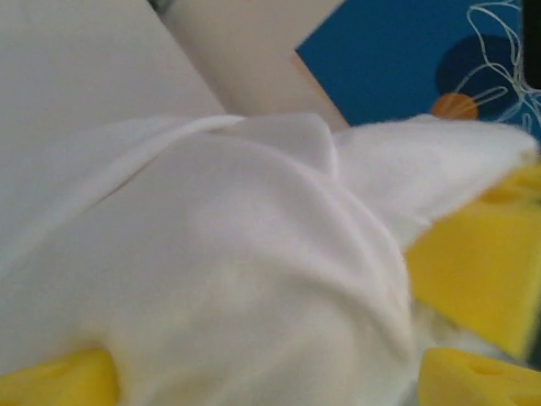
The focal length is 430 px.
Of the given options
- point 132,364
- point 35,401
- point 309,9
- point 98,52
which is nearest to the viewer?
point 35,401

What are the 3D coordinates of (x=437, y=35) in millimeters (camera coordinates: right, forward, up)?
(226, 593, 227)

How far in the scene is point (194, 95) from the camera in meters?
0.67

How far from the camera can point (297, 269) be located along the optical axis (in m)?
0.09

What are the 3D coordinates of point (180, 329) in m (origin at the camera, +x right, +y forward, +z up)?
(-0.019, 0.091, -0.027)

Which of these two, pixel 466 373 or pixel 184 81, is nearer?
pixel 466 373

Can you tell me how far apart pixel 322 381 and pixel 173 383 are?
32 mm

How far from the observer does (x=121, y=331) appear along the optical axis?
9.0 centimetres

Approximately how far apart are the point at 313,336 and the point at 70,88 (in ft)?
1.64

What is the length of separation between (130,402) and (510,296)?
0.08 metres

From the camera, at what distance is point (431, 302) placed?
97mm

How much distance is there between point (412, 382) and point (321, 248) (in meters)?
0.04

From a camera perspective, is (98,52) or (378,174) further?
(98,52)

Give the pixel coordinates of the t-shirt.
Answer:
[239,298]

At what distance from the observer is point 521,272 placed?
0.294ft

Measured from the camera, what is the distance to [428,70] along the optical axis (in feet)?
2.00

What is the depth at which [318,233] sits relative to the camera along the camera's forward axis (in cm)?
9.6

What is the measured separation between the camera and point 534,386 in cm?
7.2
